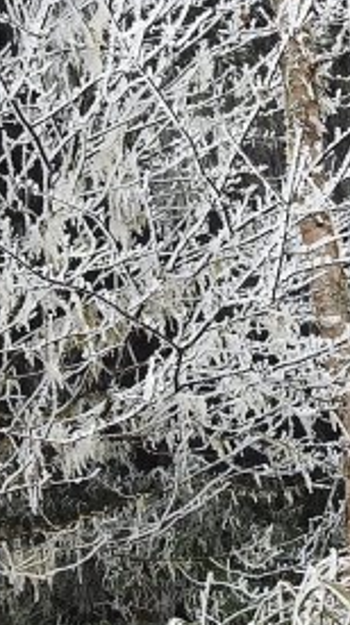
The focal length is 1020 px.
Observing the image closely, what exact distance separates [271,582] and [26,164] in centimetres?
318

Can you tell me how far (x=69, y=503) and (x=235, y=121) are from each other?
2.41 metres

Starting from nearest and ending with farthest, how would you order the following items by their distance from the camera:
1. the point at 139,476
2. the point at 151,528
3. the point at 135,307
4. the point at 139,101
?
the point at 135,307 < the point at 139,101 < the point at 151,528 < the point at 139,476

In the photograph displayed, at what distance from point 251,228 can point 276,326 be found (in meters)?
0.51

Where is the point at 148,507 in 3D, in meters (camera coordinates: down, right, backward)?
(0.89, -0.12, -4.85)

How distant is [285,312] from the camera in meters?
3.28

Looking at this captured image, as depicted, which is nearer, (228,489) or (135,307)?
(135,307)

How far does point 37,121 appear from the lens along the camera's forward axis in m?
2.70

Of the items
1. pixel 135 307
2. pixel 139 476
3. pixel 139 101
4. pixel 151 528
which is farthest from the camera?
pixel 139 476

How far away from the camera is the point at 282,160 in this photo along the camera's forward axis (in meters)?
5.51

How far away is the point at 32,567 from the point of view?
4.44 metres

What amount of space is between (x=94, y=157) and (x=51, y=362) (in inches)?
26.0

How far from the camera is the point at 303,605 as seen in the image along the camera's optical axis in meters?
2.17

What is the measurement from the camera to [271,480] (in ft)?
18.6

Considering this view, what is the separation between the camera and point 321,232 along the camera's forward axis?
3.57 m

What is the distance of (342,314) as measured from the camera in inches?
139

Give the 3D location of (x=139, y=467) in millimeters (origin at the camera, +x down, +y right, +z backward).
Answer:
(831, -189, -5680)

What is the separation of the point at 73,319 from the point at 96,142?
0.56 m

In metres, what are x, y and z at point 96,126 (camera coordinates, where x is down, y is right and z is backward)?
(-0.64, -0.27, -3.50)

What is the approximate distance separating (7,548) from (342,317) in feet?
5.64

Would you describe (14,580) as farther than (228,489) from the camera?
No

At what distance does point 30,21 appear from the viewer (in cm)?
304
